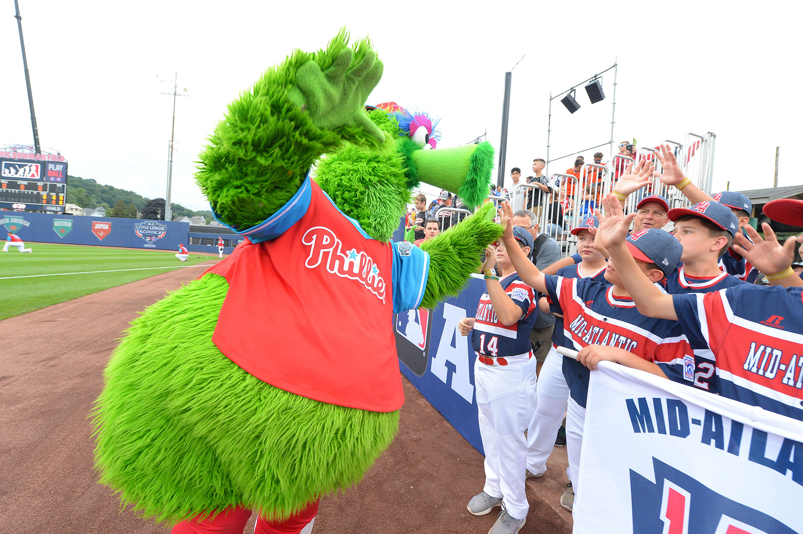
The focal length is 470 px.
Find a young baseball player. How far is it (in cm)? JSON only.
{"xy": [608, 318], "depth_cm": 192.4}
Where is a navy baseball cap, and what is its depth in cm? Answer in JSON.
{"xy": [710, 214], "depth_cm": 186.1}
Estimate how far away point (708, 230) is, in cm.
191.5
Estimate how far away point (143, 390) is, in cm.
123.8
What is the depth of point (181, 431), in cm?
123.0
